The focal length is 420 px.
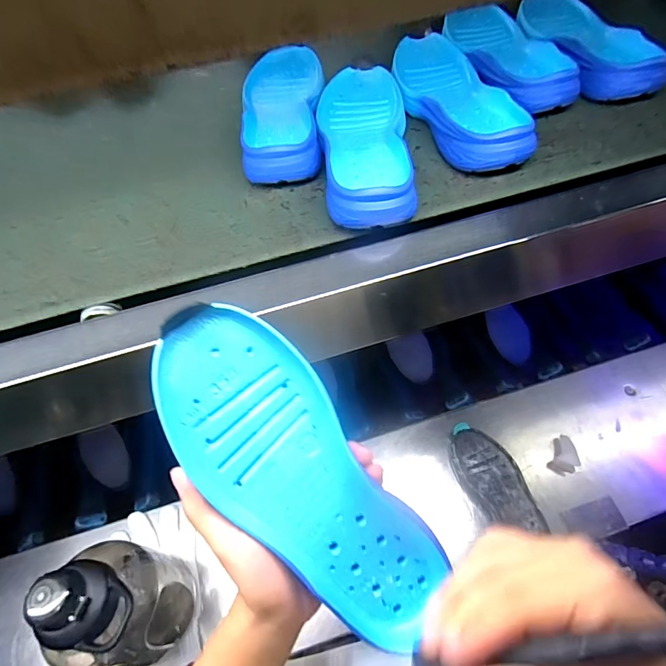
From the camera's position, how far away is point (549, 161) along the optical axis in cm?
41.1

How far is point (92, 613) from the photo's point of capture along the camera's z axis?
397 millimetres

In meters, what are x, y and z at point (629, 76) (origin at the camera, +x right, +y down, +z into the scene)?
(0.309, -0.267, 0.434)

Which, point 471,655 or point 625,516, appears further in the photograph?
point 625,516

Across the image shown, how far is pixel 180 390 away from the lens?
232 millimetres

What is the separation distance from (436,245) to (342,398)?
1.415ft

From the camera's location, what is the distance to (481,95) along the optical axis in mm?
441

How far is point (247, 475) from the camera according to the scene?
24.9cm

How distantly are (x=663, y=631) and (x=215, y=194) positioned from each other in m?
0.430

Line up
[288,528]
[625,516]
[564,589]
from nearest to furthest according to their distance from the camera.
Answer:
1. [564,589]
2. [288,528]
3. [625,516]

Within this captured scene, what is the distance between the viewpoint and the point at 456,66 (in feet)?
1.593

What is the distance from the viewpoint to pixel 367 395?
2.434ft

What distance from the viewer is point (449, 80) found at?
0.480 meters

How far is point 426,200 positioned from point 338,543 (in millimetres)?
295

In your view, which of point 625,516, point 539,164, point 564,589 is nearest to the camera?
point 564,589

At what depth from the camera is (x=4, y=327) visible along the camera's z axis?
0.334 m

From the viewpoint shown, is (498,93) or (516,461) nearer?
(498,93)

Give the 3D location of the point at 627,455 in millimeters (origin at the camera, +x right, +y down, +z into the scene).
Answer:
(462, 192, 655)

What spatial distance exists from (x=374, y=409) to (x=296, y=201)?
1.444 feet

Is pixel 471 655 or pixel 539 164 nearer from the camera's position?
pixel 471 655

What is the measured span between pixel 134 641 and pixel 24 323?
0.354 meters

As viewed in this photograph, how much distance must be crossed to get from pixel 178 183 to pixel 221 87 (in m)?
0.178

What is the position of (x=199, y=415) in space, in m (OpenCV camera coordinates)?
(-0.076, 0.047, 0.238)
